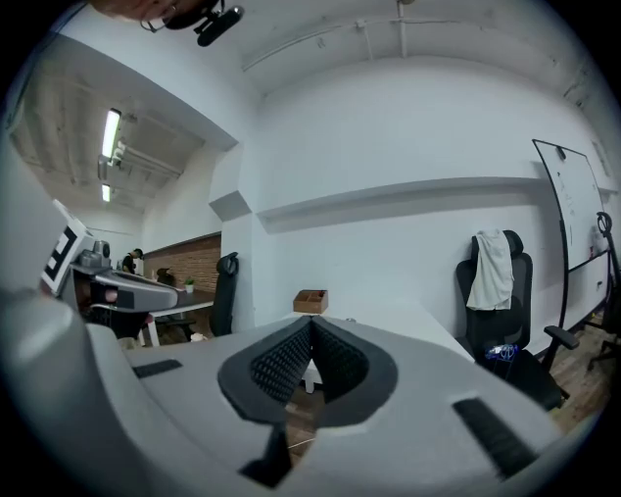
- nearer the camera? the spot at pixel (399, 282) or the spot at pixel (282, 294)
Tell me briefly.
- The spot at pixel (399, 282), I think.
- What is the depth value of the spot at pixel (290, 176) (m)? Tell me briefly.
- I'd say 1.031 meters.
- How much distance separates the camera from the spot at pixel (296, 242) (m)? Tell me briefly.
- Around 1.148 meters.
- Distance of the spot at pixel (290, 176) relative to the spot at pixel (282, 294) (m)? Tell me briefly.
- Roughly 0.916 meters in a straight line.
